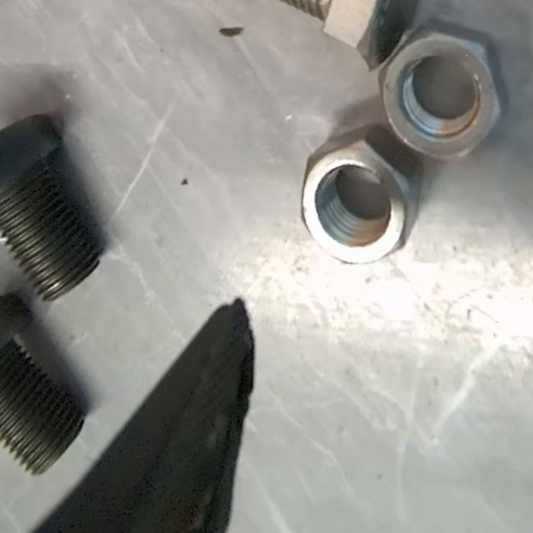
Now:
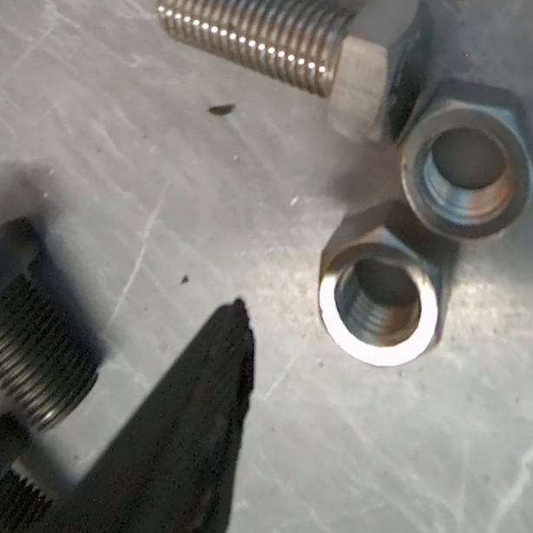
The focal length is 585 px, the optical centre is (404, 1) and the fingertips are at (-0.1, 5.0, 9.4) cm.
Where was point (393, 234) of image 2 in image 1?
[370, 146]
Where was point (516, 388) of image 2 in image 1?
[470, 301]
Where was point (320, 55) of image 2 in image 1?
out of view
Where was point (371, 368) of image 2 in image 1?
[342, 269]
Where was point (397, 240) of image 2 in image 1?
[373, 151]
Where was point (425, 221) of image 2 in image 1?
[400, 134]
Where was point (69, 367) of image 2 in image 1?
[75, 249]
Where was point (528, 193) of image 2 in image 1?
[493, 123]
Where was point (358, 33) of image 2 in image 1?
out of view
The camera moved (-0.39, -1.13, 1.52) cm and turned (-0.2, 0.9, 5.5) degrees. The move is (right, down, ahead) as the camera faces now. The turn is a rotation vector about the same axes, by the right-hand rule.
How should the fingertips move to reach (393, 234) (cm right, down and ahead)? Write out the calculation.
Match in image 1: (370, 146)
Lens distortion: small
With the camera's turn undone = (370, 146) rotated by (0.2, -0.9, -5.5) degrees = (375, 147)
Parallax in y = 147 - 234 = -87 px
Pixels from centre = 147 - 1 = 146 px
Depth = (focal length * move down - pixels from centre * move ahead) / parallax = (585 * (-1.13) - 146 * 1.52) / (-87) = (-661.05 - 221.92) / (-87) = -882.97 / (-87) = 10.1 cm
Right of the camera ~ -0.2 cm
Down from the camera ~ 3.8 cm
Offset = (right, down, depth) - fingertips = (-0.2, 3.8, 10.1) - (-0.1, 5.0, 9.4) = (-0.1, -1.2, 0.7) cm
If I closed now, would that point be between the fingertips? maybe
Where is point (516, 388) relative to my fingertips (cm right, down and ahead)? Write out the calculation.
Match in image 1: (470, 301)
Lens distortion: small
With the camera's turn undone = (470, 301) rotated by (0.2, -0.9, -5.5) degrees = (489, 291)
Parallax in y = 291 - 388 = -97 px
Pixels from centre = 291 - 1 = 290 px
Depth = (focal length * move down - pixels from centre * move ahead) / parallax = (585 * (-1.13) - 290 * 1.52) / (-97) = (-661.05 - 440.8) / (-97) = -1101.85 / (-97) = 11.4 cm
Right of the camera ~ 2.2 cm
Down from the camera ~ 7.1 cm
Offset = (right, down, depth) - fingertips = (2.2, 7.1, 11.4) - (-0.1, 5.0, 9.4) = (2.3, 2.1, 2.0) cm
If I closed now, would that point be between the fingertips? no
